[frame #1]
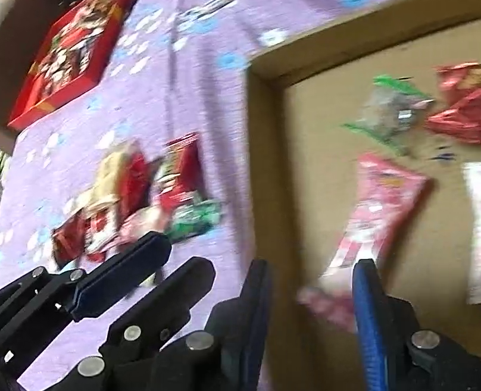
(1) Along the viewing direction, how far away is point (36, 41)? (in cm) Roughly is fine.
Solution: 141 cm.
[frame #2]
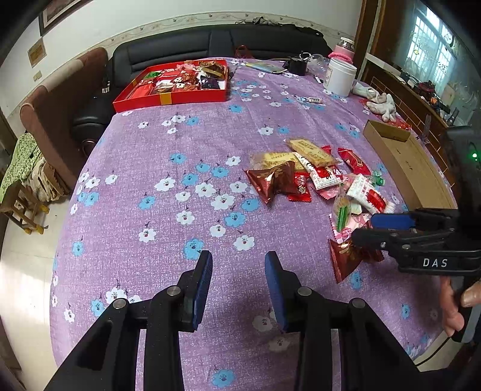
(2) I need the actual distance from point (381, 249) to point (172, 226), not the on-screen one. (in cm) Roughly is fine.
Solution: 22 cm.
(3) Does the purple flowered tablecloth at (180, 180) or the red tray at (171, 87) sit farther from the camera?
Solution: The red tray.
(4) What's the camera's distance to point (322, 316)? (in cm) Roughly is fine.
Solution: 6 cm.
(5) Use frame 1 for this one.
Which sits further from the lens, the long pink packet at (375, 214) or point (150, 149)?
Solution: Point (150, 149).
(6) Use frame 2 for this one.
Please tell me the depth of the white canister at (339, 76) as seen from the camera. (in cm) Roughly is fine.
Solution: 36 cm.
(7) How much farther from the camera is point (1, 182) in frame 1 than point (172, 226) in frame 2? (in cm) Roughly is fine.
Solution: 144 cm.
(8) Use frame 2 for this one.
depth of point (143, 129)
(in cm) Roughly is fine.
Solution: 29 cm.
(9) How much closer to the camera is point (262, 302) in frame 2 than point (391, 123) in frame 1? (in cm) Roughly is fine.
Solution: 3 cm.
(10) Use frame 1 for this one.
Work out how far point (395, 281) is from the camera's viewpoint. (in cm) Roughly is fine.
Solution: 18 cm.
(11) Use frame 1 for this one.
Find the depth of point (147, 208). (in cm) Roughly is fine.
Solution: 30 cm.
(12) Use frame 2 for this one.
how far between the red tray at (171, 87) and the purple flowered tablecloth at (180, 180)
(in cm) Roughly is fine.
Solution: 28 cm.
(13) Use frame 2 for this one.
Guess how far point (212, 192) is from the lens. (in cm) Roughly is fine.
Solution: 23 cm.
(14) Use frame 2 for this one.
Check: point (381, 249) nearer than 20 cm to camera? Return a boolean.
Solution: True
